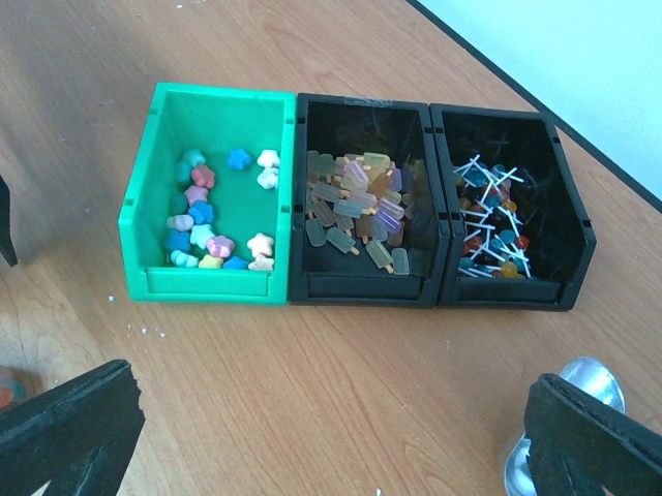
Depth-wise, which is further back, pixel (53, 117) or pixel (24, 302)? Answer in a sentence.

Of the pair pixel (53, 117) and pixel (24, 302), the one farther out is pixel (53, 117).

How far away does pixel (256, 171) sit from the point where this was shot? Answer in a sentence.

The estimated depth of pixel (256, 171) from the camera is 40.5 cm.

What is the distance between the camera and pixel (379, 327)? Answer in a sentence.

Seen from the camera, pixel (379, 327) lies at a depth of 34.9 cm.

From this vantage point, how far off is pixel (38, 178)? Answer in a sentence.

The camera sees pixel (38, 178) at a depth of 38.0 cm.

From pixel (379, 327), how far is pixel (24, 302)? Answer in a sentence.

The distance from pixel (379, 327) to pixel (24, 302) is 29.3 cm.

